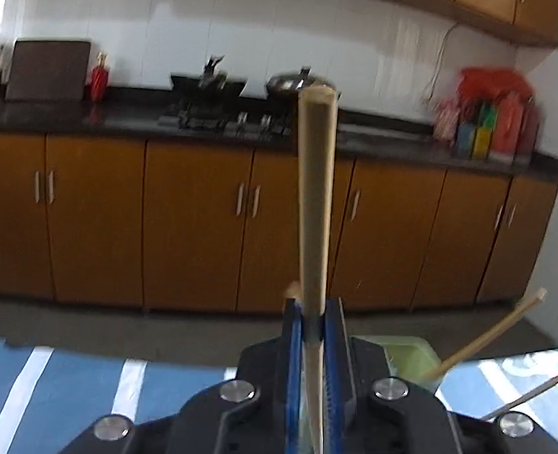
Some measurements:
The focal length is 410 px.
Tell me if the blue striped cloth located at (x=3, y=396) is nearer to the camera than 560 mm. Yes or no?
yes
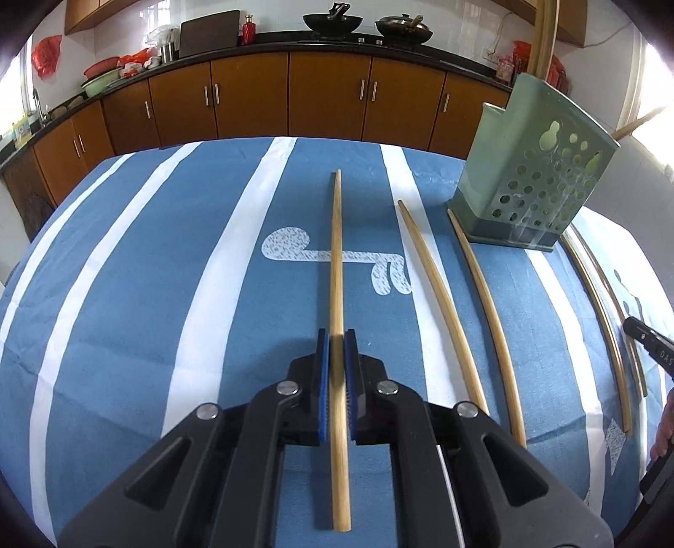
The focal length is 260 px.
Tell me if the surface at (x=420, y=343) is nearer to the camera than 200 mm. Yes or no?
yes
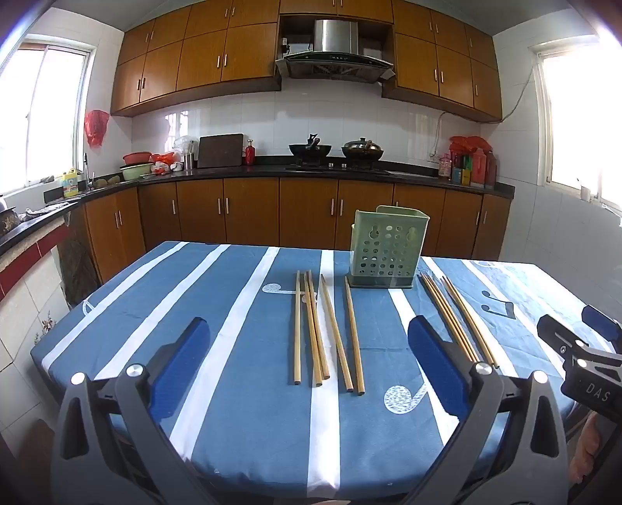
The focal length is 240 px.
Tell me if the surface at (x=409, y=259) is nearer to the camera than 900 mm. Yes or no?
yes
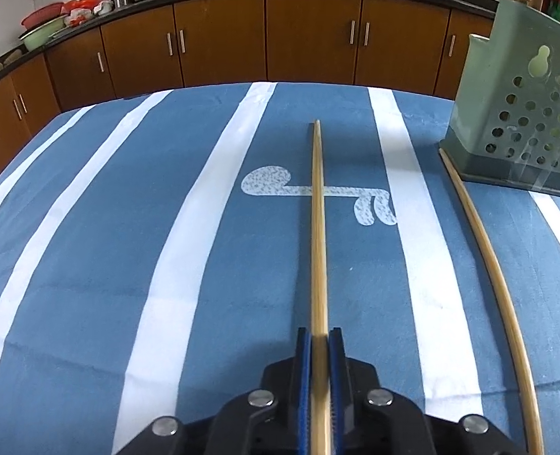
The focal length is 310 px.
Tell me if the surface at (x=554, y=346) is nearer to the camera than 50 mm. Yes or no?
no
